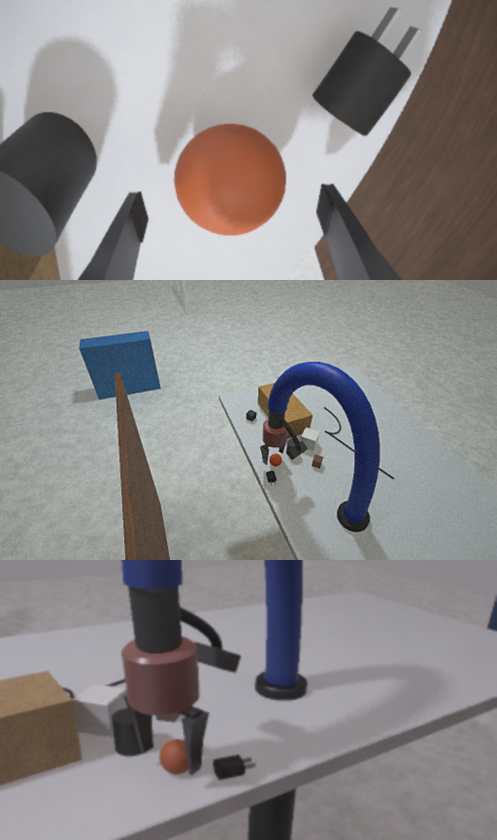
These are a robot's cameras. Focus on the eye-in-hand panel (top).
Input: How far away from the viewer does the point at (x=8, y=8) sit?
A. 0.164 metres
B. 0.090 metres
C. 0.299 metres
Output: B. 0.090 metres
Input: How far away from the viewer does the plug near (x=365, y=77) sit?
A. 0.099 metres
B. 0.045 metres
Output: A. 0.099 metres
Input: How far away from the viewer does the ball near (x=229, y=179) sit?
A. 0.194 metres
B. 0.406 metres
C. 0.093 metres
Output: C. 0.093 metres
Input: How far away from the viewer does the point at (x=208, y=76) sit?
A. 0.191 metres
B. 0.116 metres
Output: B. 0.116 metres
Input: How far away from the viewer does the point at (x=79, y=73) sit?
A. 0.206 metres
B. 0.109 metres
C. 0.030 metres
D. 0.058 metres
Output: B. 0.109 metres
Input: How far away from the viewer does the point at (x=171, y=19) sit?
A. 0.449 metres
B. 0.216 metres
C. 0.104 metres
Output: C. 0.104 metres
